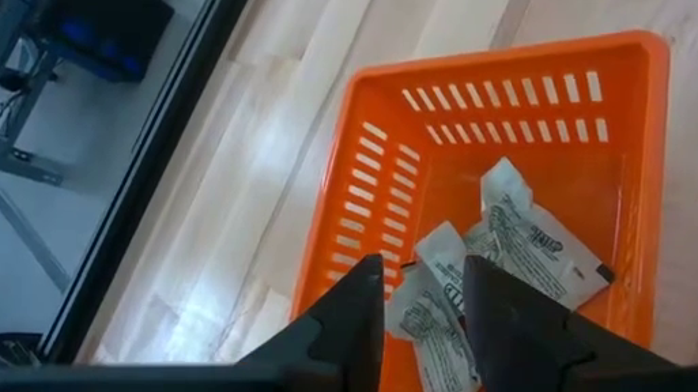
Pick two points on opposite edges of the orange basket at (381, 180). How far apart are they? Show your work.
True span ≈ 11.1 cm
Edges: (330, 160), (661, 190)
Apparent span = √((661 − 330)² + (190 − 160)²) = 332 px
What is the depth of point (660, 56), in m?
0.119
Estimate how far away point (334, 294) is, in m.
0.082
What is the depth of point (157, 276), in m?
0.305
